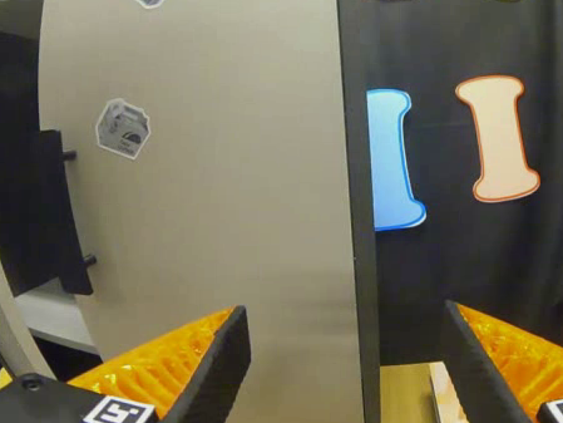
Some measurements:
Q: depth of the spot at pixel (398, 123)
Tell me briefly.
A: Roughly 0.705 m from the viewpoint.
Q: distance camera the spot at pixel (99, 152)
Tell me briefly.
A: Looks like 0.282 m.
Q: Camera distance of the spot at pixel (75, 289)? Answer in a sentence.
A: It's about 0.284 m away.
